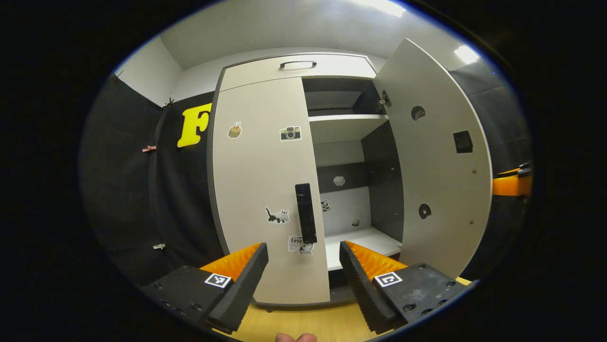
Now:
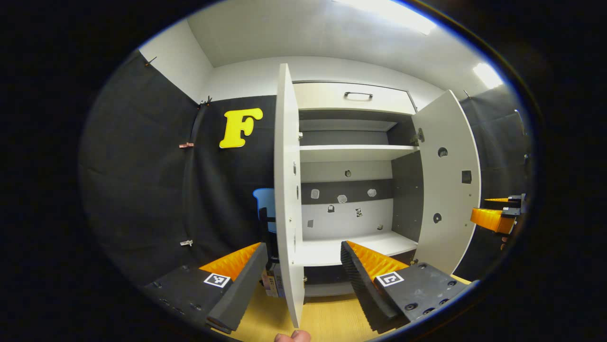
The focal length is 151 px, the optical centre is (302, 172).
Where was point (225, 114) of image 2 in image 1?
[183, 112]
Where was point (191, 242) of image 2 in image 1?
[164, 245]
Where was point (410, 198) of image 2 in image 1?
[386, 185]
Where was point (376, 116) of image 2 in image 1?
[326, 85]
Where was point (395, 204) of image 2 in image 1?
[371, 193]
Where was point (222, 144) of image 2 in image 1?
[179, 143]
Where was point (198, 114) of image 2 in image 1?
[161, 116]
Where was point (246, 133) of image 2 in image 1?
[201, 129]
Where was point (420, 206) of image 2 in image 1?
[400, 196]
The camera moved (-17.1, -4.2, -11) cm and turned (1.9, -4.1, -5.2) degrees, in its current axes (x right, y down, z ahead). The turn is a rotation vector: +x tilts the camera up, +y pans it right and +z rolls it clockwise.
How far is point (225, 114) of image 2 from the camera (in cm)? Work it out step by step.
Match in image 1: (183, 112)
Lens distortion: too large to triangulate
Depth ≈ 91.6 cm
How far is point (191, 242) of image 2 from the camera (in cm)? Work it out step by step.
Match in image 1: (164, 245)
Lens distortion: too large to triangulate
Depth ≈ 71.2 cm
